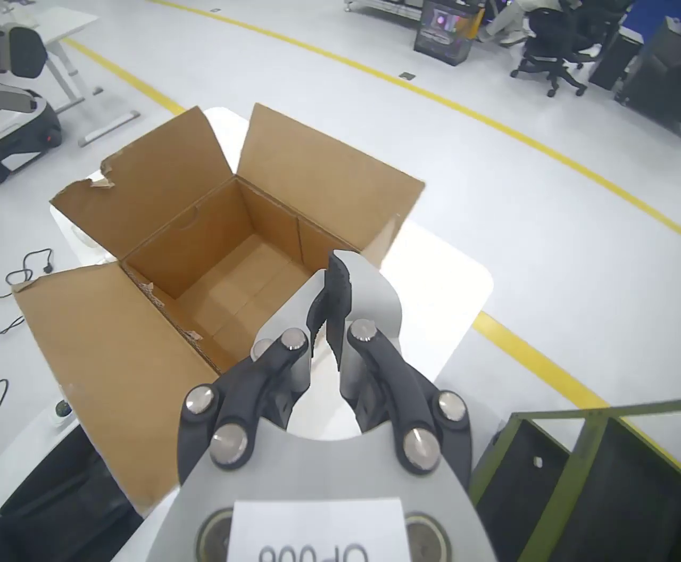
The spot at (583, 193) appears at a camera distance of one thousand three hundred sixty-seven millimetres.
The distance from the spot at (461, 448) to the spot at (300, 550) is forty-two millimetres.
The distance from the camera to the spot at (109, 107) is one thousand eight hundred ninety-seven millimetres.
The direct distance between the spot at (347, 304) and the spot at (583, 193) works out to two thousand seventeen millimetres.
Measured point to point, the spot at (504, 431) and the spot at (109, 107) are three thousand one hundred fifty-two millimetres apart.
